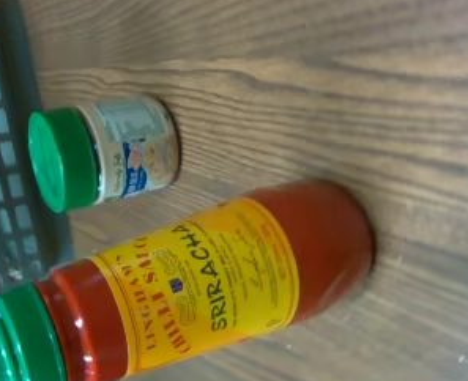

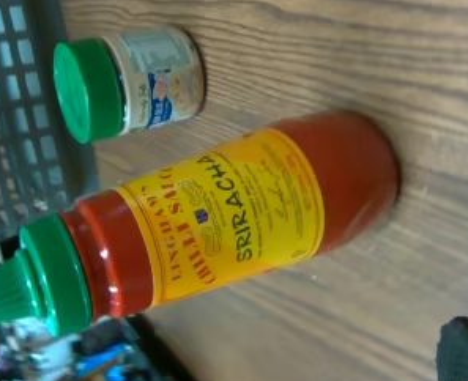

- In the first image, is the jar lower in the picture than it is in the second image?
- yes
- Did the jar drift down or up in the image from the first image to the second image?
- up
